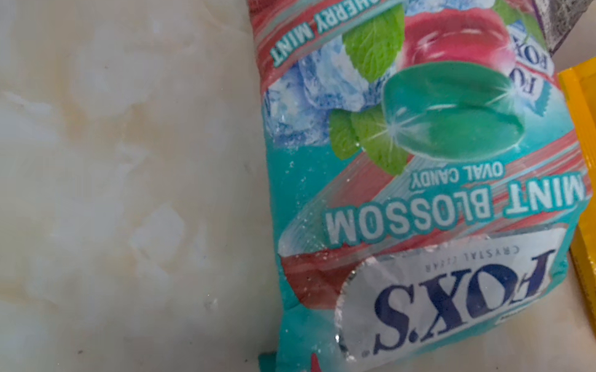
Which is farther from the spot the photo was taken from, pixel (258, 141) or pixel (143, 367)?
pixel (258, 141)
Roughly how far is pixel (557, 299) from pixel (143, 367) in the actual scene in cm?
18.7 cm
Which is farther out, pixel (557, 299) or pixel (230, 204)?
pixel (557, 299)
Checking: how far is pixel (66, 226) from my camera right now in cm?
12.5 cm
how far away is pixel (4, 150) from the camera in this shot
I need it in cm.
12.3 cm
